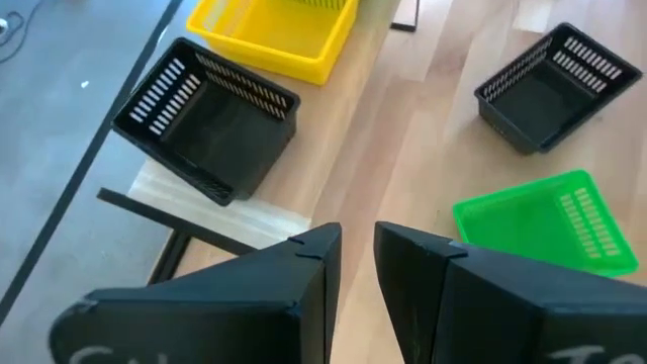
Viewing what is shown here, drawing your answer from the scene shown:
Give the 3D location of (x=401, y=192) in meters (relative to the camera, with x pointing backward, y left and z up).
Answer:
(-0.450, -0.104, -0.011)

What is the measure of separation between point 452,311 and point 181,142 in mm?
349

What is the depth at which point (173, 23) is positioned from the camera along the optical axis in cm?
179.1

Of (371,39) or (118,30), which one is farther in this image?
(118,30)

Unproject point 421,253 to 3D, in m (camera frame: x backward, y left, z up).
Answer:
(-0.073, -0.021, -0.015)

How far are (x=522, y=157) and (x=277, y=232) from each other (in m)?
0.345

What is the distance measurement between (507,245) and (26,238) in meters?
1.940

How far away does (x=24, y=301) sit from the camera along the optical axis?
139.0cm

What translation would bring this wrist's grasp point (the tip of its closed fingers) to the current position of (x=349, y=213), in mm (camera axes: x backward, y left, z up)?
(-343, -22, -22)

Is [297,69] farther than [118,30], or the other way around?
[118,30]

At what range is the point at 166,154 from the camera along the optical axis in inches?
12.44

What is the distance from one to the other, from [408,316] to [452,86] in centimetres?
47.8

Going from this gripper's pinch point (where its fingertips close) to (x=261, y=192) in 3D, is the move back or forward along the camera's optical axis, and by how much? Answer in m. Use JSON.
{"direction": "forward", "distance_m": 0.213}

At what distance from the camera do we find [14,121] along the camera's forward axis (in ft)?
5.656

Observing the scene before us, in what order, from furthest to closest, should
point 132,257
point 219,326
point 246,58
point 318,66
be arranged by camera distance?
point 132,257 → point 246,58 → point 318,66 → point 219,326

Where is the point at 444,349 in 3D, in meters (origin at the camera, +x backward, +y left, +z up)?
(-0.058, -0.021, -0.029)

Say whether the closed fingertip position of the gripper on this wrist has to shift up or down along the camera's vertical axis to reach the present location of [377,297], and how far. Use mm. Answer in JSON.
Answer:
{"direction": "down", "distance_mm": 125}

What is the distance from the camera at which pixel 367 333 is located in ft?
1.329

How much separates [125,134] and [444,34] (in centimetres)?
47.0

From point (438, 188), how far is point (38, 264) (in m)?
1.772

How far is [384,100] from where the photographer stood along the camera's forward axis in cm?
49.6

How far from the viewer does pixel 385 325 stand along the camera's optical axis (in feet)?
1.326

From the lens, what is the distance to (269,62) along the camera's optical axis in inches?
12.64

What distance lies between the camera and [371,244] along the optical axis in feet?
1.430

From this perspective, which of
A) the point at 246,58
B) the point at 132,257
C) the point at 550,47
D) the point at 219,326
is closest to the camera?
the point at 219,326

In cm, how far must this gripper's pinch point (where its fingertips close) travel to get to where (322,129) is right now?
23.1
